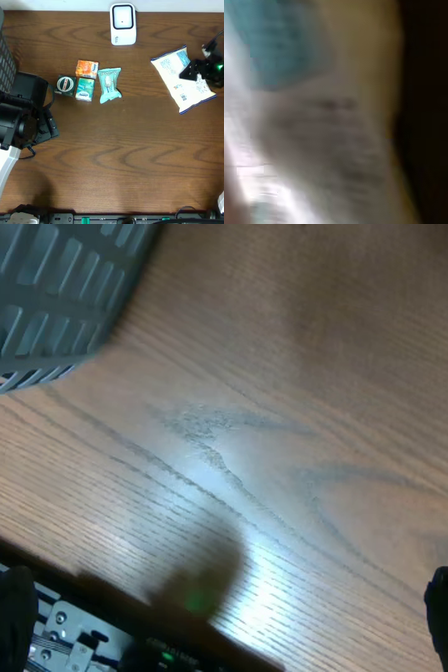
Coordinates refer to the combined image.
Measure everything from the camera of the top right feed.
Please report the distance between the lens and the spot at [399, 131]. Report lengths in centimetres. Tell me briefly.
The spot at [399, 131] sits 11 centimeters from the camera.
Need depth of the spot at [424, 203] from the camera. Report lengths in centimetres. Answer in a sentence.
The distance between the camera and the spot at [424, 203] comes out to 11 centimeters.
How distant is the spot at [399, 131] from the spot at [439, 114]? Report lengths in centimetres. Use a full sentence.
The actual distance between the spot at [439, 114] and the spot at [399, 131] is close to 2 centimeters.
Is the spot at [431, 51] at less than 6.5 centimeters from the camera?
No
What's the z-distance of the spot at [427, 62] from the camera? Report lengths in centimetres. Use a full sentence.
The picture puts the spot at [427, 62] at a depth of 10 centimeters.
